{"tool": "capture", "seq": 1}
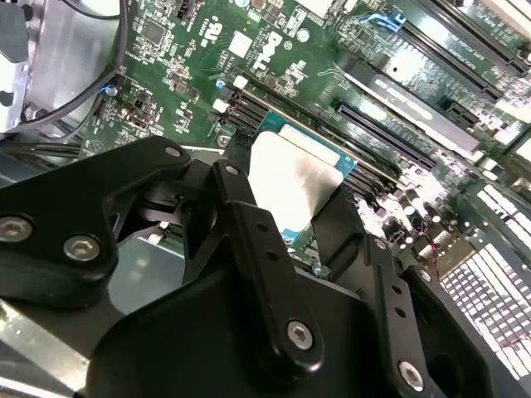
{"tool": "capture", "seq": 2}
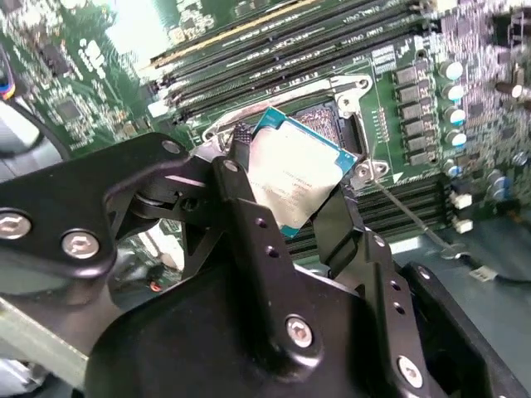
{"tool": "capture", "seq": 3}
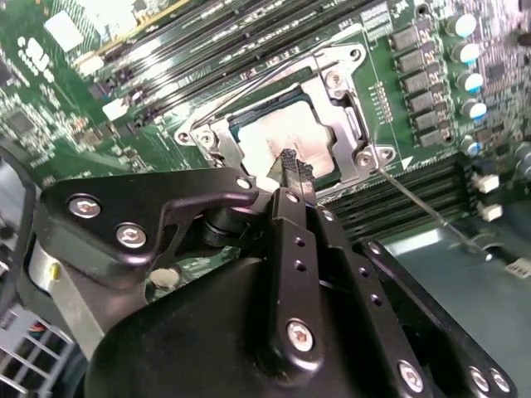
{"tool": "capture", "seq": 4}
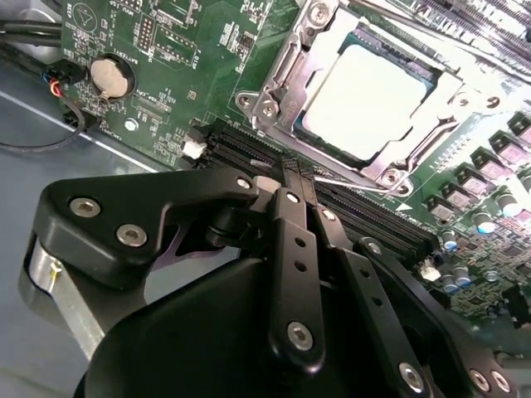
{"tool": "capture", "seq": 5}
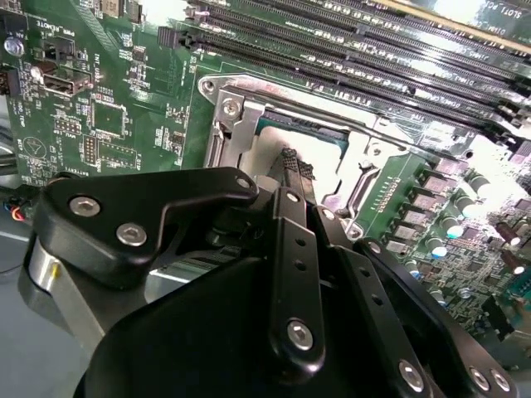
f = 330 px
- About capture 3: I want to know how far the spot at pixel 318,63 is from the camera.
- Its depth is about 0.152 metres.
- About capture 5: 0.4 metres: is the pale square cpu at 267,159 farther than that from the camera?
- no
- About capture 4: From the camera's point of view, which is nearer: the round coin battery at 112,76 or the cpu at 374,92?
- The nearer one is the cpu.
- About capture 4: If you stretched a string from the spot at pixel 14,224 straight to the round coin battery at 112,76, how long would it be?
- Somewhere around 0.083 metres.
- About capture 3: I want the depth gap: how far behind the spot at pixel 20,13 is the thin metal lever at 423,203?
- Close to 0.045 metres.
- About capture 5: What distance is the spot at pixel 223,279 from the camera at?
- Roughly 0.078 metres.
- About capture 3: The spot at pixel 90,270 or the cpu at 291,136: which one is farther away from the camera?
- The cpu at 291,136 is more distant.
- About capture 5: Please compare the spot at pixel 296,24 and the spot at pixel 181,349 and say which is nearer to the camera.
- The nearer one is the spot at pixel 181,349.
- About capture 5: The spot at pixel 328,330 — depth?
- It's roughly 0.077 metres from the lens.
